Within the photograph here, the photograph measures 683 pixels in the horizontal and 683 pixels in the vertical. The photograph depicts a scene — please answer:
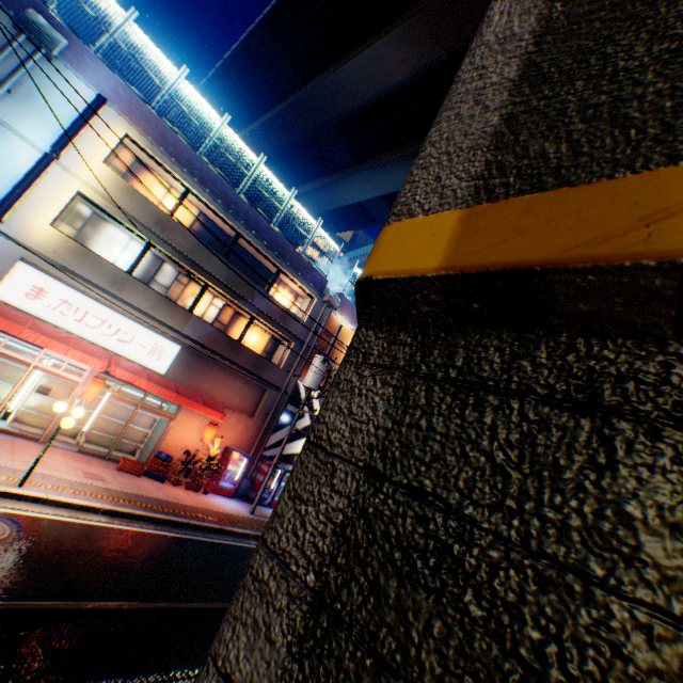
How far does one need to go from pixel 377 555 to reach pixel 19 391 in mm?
16674

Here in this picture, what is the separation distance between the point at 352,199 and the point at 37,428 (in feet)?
88.5

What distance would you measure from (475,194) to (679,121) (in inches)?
23.4

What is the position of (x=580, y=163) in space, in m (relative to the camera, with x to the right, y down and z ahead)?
(0.80, -0.60, 1.15)

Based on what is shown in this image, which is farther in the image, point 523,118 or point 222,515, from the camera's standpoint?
point 222,515

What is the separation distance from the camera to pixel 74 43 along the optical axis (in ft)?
38.6

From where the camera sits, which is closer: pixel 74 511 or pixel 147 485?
pixel 74 511

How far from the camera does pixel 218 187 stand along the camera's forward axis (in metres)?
15.6

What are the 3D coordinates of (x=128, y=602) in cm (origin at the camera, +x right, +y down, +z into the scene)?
(-173, 212, 278)

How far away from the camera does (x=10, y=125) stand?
1088cm

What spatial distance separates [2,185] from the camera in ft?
35.7

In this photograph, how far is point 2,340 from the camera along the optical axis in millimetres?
12141

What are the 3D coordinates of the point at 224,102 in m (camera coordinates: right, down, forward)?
(-10.02, -20.45, 29.28)

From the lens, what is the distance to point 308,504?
128 cm

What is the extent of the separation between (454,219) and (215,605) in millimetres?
3931

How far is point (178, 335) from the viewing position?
15.0m

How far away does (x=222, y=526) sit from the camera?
40.3 feet

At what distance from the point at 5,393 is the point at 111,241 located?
6851 millimetres

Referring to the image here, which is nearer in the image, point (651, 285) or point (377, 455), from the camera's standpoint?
point (651, 285)

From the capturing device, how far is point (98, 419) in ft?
43.9

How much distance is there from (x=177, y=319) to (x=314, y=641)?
51.3 feet

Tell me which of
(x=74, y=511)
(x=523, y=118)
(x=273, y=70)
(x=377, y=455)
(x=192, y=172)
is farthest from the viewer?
(x=273, y=70)

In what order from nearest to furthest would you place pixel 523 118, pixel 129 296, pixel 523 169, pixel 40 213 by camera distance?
pixel 523 169 → pixel 523 118 → pixel 40 213 → pixel 129 296
